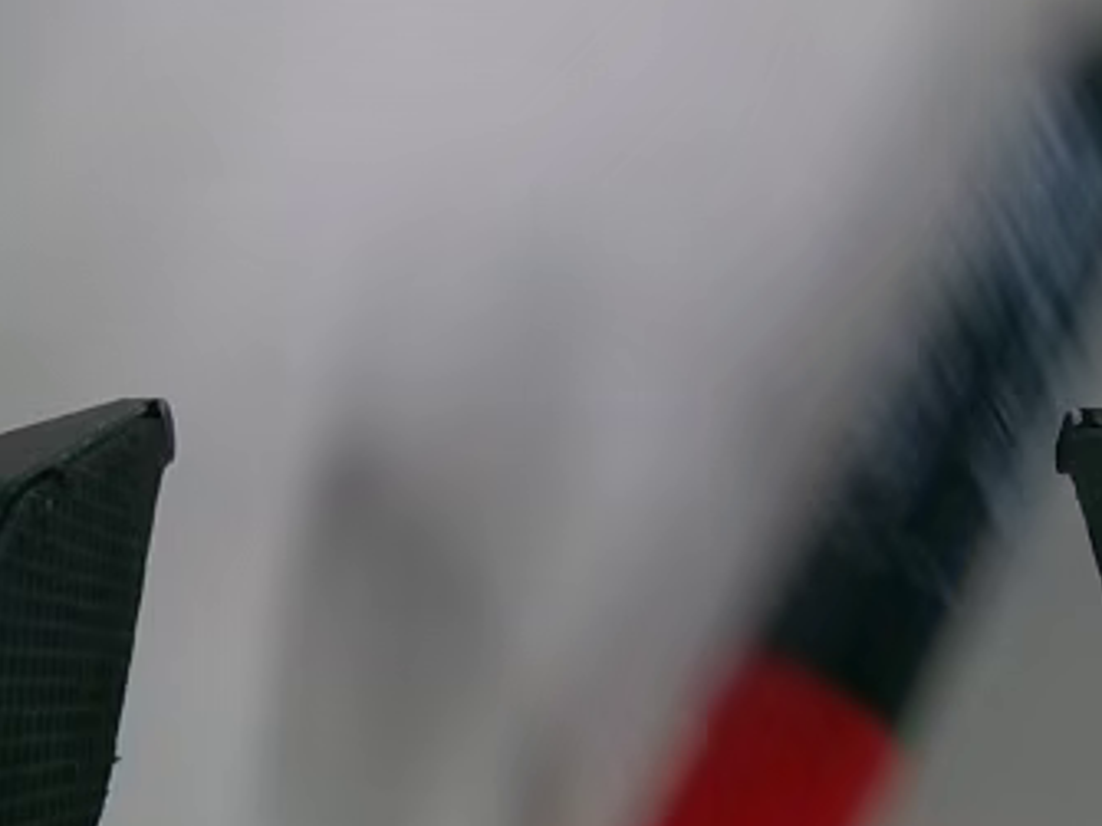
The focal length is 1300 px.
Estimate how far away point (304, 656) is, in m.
0.121
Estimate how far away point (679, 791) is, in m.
0.115
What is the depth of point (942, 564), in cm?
12.5
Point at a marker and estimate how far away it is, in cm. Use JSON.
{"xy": [909, 561], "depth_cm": 12.5}
